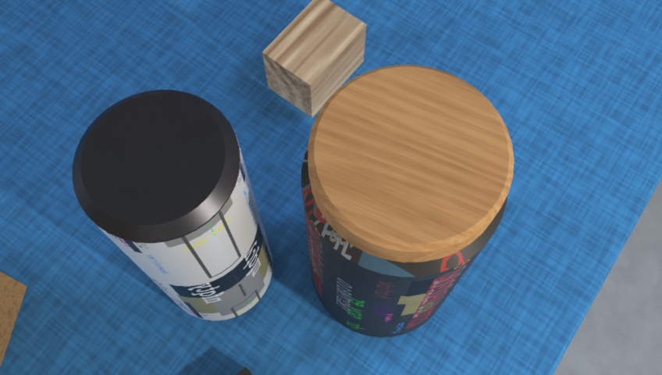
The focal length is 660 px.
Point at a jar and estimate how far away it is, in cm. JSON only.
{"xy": [401, 194], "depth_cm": 19.4}
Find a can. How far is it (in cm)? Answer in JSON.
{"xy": [176, 200], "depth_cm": 19.9}
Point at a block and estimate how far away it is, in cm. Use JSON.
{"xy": [314, 55], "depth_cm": 33.6}
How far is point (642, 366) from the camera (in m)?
1.220
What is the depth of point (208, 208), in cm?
20.1
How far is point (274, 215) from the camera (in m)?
0.340
